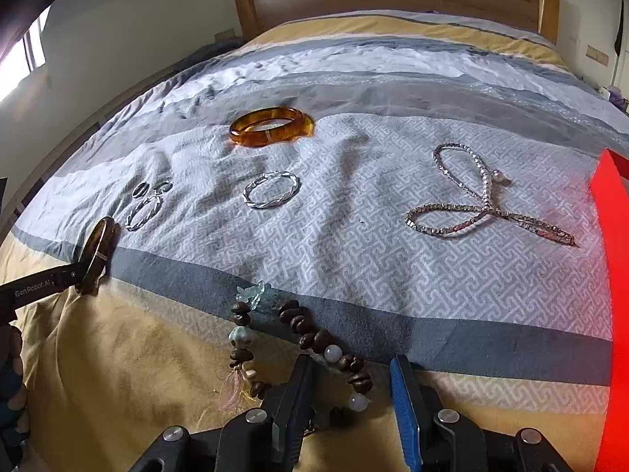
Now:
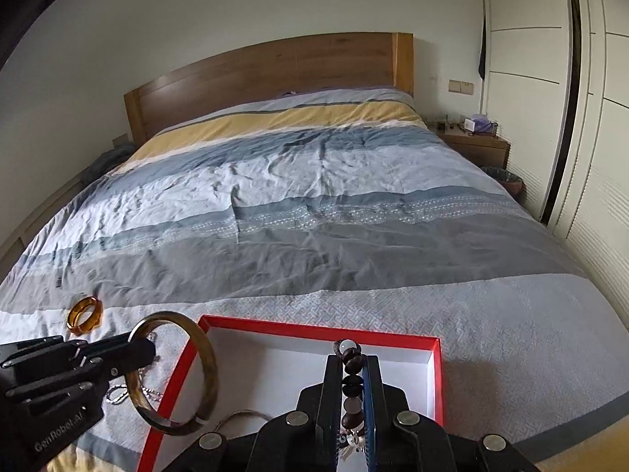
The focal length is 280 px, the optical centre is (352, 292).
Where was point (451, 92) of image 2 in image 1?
[588, 57]
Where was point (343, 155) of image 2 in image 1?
[537, 77]
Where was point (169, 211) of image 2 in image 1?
[360, 65]
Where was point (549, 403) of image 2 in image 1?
out of view
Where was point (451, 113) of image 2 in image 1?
[587, 77]
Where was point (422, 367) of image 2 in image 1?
out of view
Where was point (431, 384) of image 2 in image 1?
out of view
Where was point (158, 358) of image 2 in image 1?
[511, 182]
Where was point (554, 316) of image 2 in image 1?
out of view
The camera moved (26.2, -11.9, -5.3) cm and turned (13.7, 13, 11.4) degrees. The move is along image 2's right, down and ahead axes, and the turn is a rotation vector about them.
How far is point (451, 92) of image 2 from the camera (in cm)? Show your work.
Match in image 1: (588, 57)
Lens distortion: too large to triangulate
Depth by eye ~ 135.3 cm
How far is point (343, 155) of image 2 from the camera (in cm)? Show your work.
Match in image 1: (537, 77)
Lens distortion: too large to triangulate
Depth by eye ~ 67.8 cm
